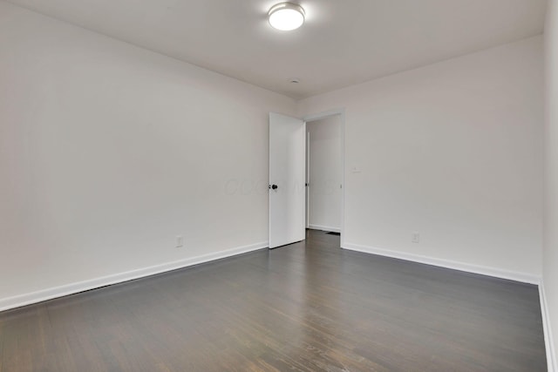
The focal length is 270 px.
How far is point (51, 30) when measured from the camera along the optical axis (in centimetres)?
242

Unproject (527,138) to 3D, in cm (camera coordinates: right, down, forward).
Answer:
(249, -47, 275)

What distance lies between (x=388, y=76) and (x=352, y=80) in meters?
0.47

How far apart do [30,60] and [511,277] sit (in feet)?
16.3

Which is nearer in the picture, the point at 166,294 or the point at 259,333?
the point at 259,333

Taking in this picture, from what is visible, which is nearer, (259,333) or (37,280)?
(259,333)

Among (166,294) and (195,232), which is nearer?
(166,294)

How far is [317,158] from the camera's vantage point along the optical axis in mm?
5883

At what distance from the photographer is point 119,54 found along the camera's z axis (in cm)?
280

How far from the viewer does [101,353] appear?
168cm

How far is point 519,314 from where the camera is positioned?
213cm

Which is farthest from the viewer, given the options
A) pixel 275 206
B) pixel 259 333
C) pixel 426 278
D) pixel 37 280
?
pixel 275 206

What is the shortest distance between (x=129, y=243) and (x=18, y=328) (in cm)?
105

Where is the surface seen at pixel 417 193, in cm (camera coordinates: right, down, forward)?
(176, 10, 349)

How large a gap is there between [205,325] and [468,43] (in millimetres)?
3628

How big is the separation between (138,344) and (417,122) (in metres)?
3.66

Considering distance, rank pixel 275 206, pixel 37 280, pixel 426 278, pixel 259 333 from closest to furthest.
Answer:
pixel 259 333 < pixel 37 280 < pixel 426 278 < pixel 275 206

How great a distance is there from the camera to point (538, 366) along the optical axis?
5.08 feet

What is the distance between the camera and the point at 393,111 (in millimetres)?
3699

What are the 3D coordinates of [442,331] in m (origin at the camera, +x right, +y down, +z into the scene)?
(1.14, 1.01, 1.91)

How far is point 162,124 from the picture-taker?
3.13m

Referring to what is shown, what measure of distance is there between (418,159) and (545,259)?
1.58m

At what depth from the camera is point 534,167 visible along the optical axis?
8.93 feet
